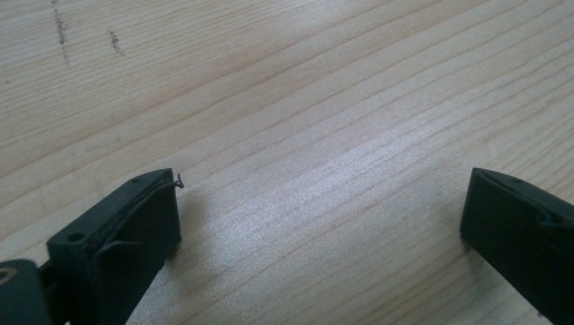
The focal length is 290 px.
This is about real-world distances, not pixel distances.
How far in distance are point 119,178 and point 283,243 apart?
64 mm

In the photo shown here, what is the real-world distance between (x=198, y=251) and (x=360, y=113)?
0.08 metres

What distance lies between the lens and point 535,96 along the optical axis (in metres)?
0.12

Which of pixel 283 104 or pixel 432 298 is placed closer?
pixel 432 298

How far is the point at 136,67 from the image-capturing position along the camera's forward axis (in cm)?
12.5

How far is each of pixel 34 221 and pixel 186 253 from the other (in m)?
0.06

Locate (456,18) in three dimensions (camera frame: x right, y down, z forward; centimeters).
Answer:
(7.9, -6.7, 13.5)

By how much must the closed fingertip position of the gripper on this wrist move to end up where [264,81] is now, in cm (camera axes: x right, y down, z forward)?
(-1.9, -4.1, 0.9)

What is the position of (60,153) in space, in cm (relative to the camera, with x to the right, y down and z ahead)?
(-8.6, -0.3, 11.0)

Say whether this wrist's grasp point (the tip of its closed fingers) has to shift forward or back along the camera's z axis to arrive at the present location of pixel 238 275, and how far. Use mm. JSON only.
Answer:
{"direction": "back", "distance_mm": 18}

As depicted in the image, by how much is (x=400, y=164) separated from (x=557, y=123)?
0.223 ft

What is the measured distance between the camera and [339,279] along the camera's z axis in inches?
3.76

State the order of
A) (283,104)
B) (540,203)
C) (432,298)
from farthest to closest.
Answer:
(283,104), (432,298), (540,203)

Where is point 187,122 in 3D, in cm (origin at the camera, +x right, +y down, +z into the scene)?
(-3.9, -1.6, 11.5)

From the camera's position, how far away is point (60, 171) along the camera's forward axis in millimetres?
108

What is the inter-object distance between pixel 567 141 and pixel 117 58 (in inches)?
7.38

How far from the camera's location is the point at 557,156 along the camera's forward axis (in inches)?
4.41

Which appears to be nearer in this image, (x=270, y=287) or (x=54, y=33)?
(x=270, y=287)

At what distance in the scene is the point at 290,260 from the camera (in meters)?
0.10

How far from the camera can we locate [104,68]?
125 mm

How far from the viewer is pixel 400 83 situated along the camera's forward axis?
0.12 metres

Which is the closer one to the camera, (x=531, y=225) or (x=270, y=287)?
(x=531, y=225)

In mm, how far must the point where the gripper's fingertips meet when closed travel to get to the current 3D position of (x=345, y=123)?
26

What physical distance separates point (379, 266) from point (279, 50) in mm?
95

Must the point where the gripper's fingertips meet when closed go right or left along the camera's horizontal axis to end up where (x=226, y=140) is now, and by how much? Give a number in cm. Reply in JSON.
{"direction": "left", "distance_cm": 3.3}

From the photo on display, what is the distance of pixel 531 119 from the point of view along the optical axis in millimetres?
117

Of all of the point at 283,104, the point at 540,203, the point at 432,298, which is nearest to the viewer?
the point at 540,203
